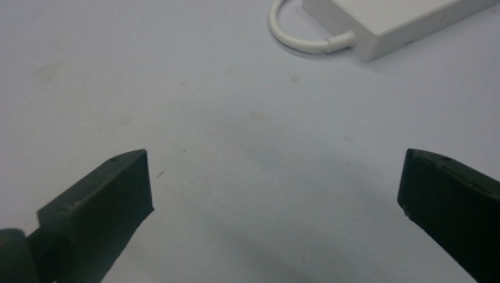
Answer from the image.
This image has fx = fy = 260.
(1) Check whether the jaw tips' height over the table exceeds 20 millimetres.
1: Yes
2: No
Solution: 1
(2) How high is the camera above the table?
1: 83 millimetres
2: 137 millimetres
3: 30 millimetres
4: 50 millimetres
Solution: 2
